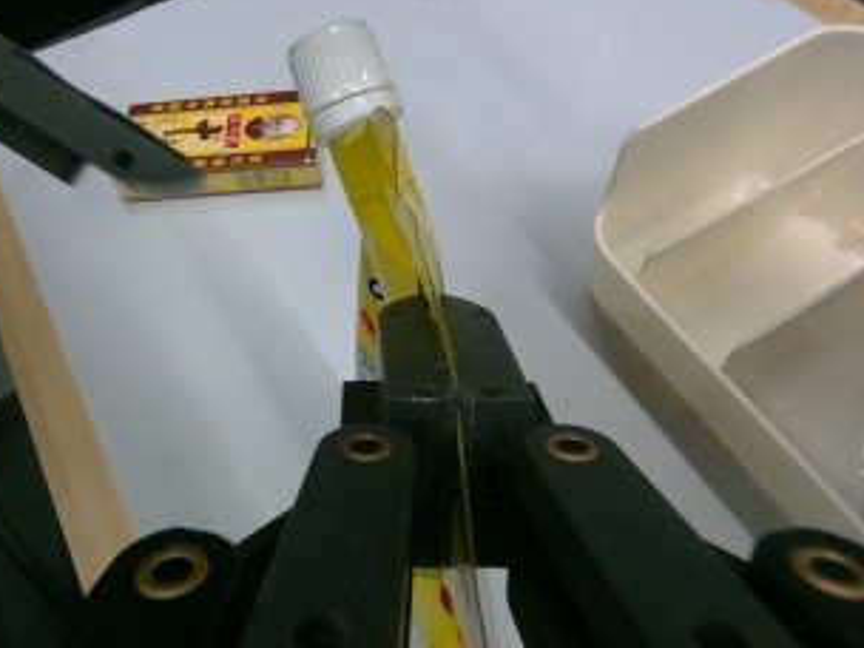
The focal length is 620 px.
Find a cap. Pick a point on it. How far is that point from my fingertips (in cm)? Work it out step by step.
Where the fingertips would meet: pixel (424, 342), depth ~ 11.2 cm
Cap: pixel (345, 72), depth ~ 10.2 cm
Ahead = object depth - fingertip depth = 10.2 - 11.2 = -1.0 cm
Right of the fingertips ~ -1.4 cm
Down from the fingertips ~ -4.5 cm
Distance = sqrt(ahead**2 + right**2 + down**2) = sqrt((-1.0)**2 + (-1.4)**2 + (-4.5)**2) = 4.8 cm
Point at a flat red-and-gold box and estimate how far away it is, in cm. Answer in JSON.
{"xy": [223, 143], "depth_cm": 35.7}
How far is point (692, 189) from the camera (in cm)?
30.6
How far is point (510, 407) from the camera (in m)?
0.079
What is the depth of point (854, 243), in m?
0.300
